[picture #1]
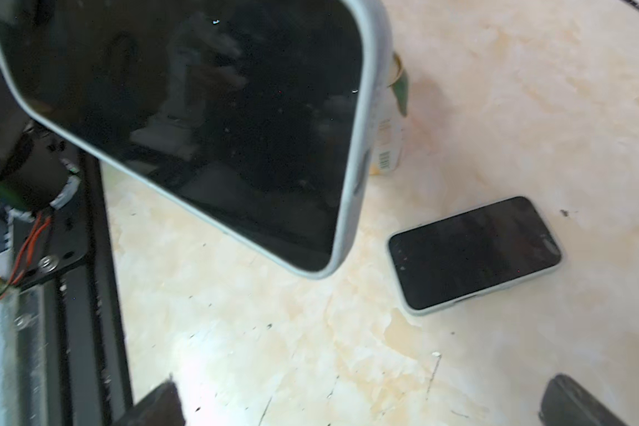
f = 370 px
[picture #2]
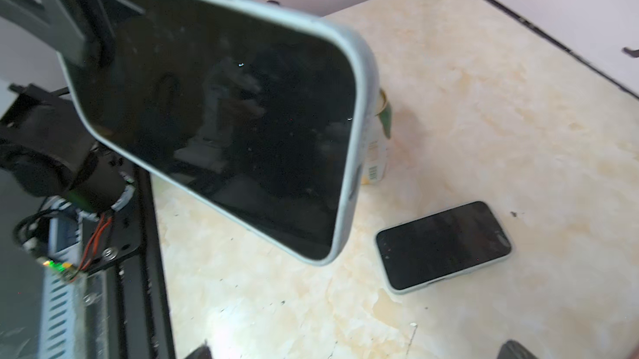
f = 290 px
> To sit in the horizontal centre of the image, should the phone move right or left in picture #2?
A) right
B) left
B
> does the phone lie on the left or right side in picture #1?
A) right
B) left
A
